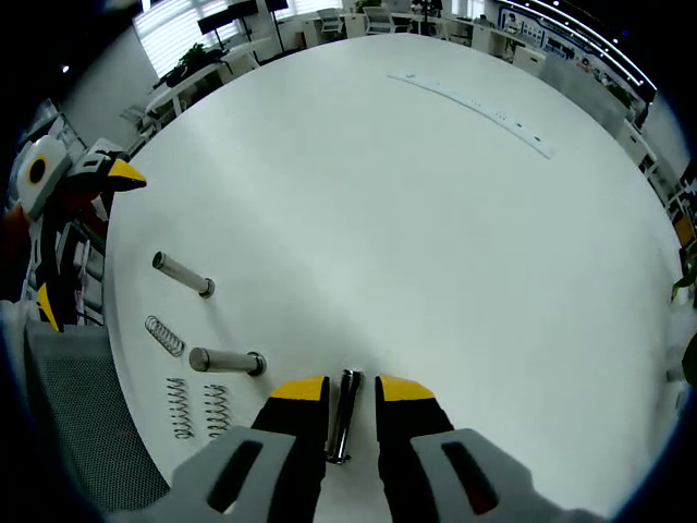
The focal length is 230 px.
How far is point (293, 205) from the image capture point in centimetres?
18.7

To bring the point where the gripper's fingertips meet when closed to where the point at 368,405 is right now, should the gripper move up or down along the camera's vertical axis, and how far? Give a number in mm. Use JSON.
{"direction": "down", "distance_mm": 21}

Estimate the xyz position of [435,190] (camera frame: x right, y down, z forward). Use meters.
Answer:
(0.070, -0.068, 0.178)

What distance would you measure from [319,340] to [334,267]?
51 mm

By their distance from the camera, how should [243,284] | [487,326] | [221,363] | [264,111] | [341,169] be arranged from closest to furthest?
[221,363], [487,326], [243,284], [341,169], [264,111]

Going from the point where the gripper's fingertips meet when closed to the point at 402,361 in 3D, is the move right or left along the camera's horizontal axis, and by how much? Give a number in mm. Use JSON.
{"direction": "right", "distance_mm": 26}

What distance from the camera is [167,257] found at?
0.11m

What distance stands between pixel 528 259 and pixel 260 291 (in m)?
0.21

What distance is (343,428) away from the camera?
0.11 meters

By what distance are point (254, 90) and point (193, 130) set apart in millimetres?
151

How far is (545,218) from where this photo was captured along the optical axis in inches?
6.19

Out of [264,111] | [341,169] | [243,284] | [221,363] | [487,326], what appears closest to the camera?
[221,363]

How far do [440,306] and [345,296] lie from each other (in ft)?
0.21

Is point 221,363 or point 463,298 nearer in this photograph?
point 221,363

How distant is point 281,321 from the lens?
0.488 feet

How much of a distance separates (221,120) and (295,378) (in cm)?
42.8

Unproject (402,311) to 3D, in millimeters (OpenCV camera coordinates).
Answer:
(32, 26, 143)

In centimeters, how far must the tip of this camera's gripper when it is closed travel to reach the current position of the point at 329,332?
3.3

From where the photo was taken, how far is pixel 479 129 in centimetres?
21.4

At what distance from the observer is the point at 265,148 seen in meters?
0.23

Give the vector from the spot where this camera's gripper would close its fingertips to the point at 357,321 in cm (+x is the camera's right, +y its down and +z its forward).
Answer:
(-0.1, -2.9, 1.8)

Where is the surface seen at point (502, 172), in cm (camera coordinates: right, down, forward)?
(15.3, -9.9, 18.2)

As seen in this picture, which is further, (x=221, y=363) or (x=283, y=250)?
(x=283, y=250)

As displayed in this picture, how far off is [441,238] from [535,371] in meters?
0.12

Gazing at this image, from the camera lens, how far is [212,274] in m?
0.17

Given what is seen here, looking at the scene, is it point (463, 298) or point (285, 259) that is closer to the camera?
point (463, 298)

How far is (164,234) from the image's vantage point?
0.659ft
